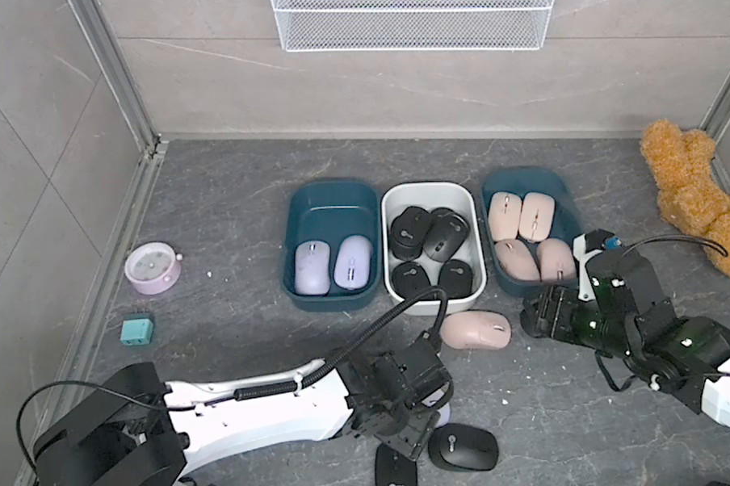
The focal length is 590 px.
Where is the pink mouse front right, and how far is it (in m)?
(512, 255), 1.004 m
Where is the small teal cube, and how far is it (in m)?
(136, 331), 0.933 m
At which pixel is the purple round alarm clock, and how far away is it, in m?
(153, 268), 1.004 m
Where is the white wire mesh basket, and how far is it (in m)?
(328, 3), 0.902 m
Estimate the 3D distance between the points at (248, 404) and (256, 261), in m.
0.554
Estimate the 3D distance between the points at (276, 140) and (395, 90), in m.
0.270
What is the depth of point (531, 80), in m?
1.165
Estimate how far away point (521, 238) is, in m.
1.054
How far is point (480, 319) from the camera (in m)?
0.935
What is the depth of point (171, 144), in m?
1.228
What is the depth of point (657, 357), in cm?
58.3
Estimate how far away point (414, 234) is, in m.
1.008
